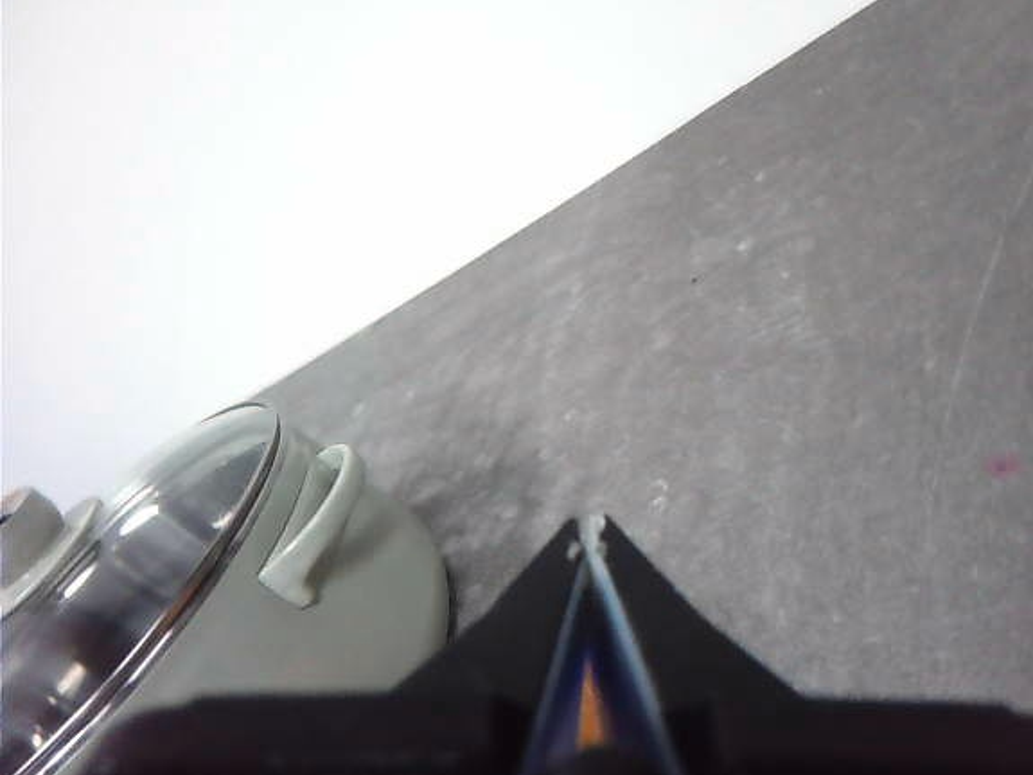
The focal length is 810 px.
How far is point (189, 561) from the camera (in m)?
0.48
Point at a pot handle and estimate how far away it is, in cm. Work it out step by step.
Pixel: (313, 518)
Opposite edges: (282, 596), (352, 449)
Apparent size = √((352 - 282)² + (596 - 449)²) = 163 px
Actual size ≈ 6.5 cm
Depth = focal length × actual size / apparent size = 810 × 6.5 / 163 = 32.3 cm
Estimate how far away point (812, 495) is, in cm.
34.0
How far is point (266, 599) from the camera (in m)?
0.33
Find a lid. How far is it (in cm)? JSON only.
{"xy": [94, 599], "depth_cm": 40.8}
